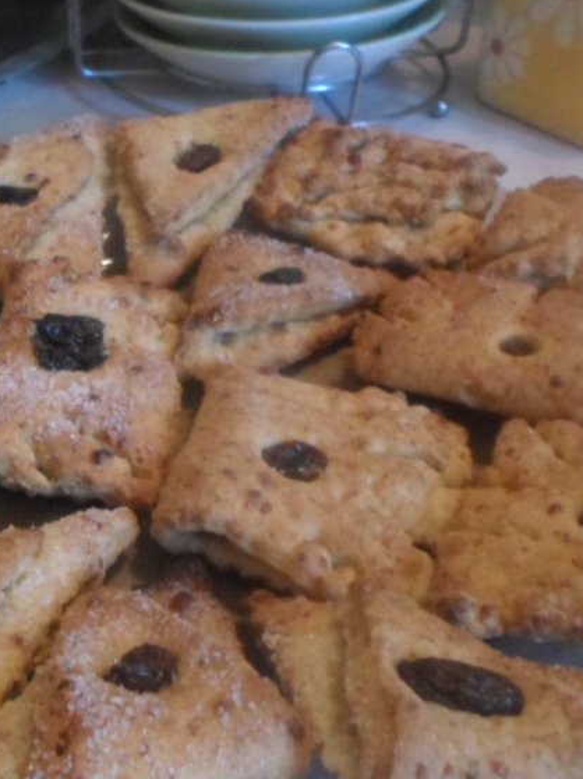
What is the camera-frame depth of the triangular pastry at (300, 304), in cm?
27.2
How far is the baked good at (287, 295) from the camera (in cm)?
27.2
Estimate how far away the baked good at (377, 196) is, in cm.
32.3
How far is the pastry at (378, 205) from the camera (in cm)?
32.3
